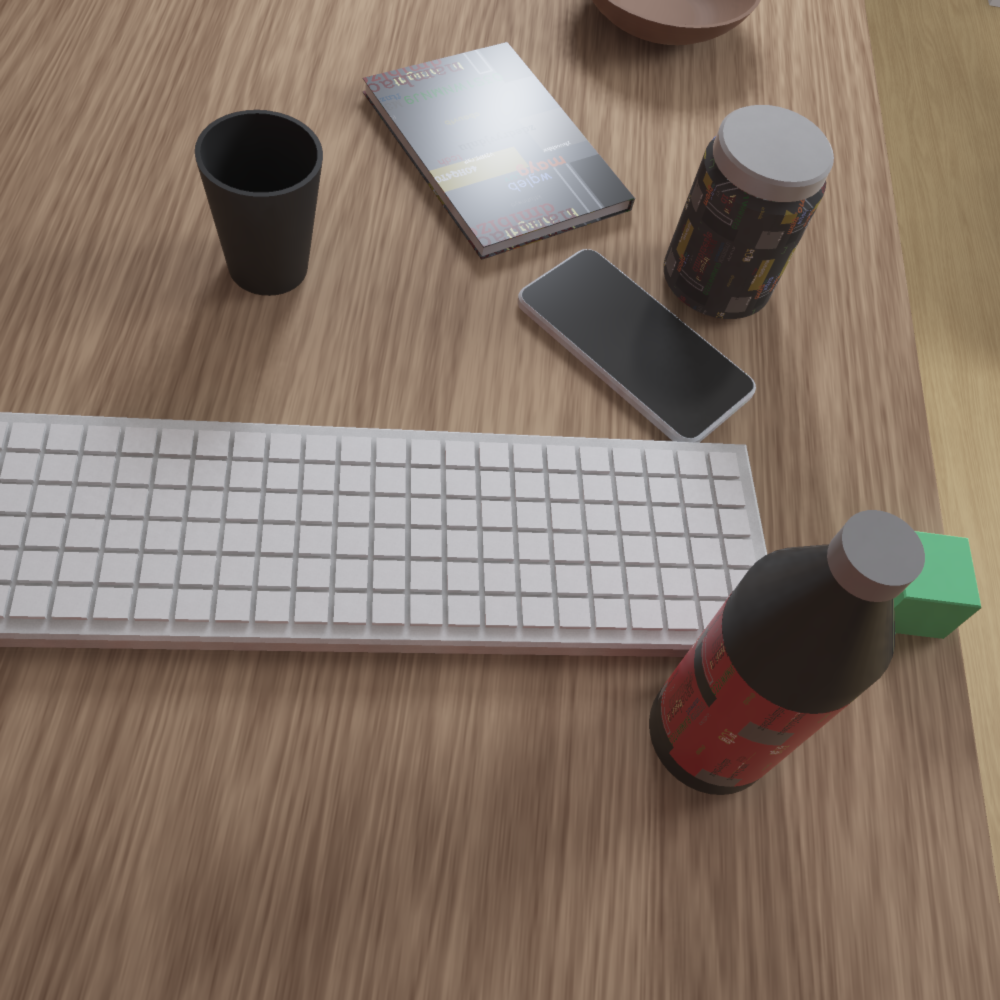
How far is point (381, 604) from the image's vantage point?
0.526m

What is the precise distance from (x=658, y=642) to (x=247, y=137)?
1.203 ft

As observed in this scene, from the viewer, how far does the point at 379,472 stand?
1.857 feet

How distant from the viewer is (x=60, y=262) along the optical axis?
2.074 feet

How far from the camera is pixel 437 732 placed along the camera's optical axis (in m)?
0.514

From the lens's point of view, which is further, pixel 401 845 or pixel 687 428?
pixel 687 428

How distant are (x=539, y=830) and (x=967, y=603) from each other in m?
0.251

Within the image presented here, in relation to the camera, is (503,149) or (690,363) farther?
(503,149)

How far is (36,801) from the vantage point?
1.549 feet

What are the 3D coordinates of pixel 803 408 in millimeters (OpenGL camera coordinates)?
(189, 57, -651)

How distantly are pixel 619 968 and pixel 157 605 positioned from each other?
0.274 meters

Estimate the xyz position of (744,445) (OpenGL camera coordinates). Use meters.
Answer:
(0.143, 0.032, -0.613)

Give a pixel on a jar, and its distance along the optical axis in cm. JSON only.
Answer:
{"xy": [747, 210], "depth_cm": 59.8}

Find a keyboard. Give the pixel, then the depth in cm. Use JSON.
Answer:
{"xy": [364, 538], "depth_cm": 54.4}

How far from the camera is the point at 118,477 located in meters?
0.543

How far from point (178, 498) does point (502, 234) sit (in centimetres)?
27.5

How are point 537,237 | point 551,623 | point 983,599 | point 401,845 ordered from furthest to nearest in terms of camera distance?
1. point 983,599
2. point 537,237
3. point 551,623
4. point 401,845

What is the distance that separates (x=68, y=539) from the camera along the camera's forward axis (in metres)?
0.521

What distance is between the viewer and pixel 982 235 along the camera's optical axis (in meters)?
1.900
